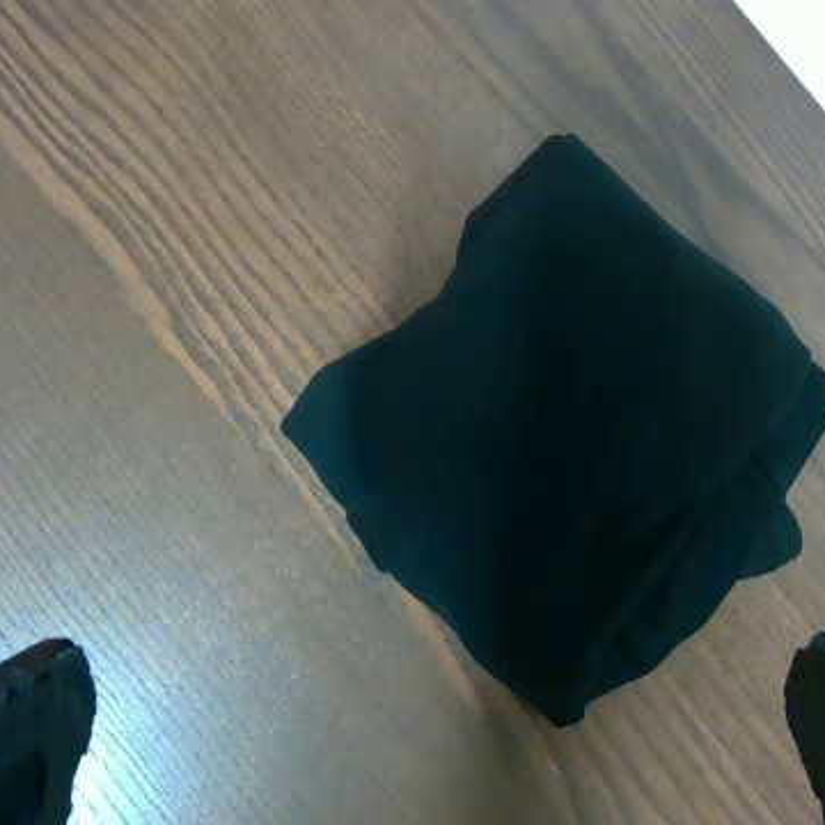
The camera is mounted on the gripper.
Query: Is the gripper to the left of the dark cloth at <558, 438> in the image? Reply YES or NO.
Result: YES.
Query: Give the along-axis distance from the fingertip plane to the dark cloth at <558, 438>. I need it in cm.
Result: 17.6 cm.
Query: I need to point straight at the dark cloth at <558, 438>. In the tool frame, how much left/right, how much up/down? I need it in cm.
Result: 4.3 cm to the right / 5.9 cm down.
